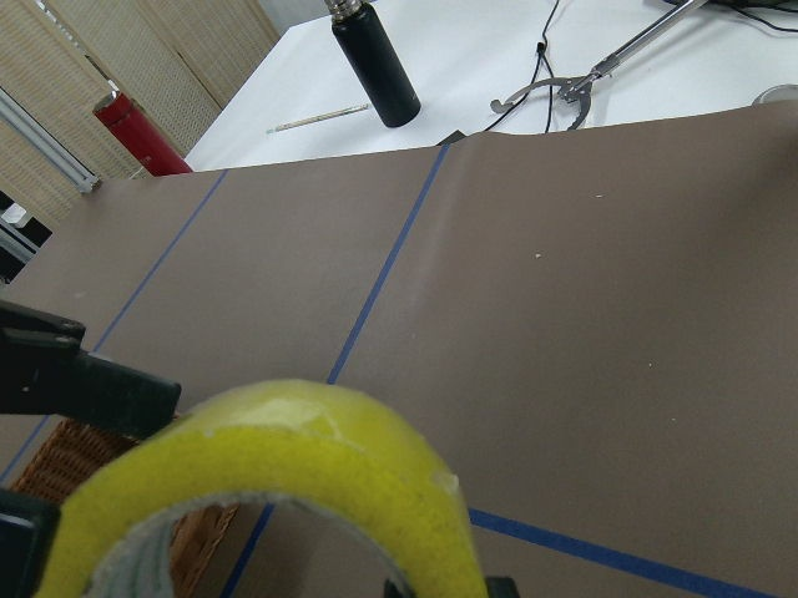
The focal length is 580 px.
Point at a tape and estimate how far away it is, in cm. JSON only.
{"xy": [319, 445], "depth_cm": 12.4}
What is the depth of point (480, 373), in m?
0.467
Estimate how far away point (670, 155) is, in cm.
52.1
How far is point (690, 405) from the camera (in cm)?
37.8
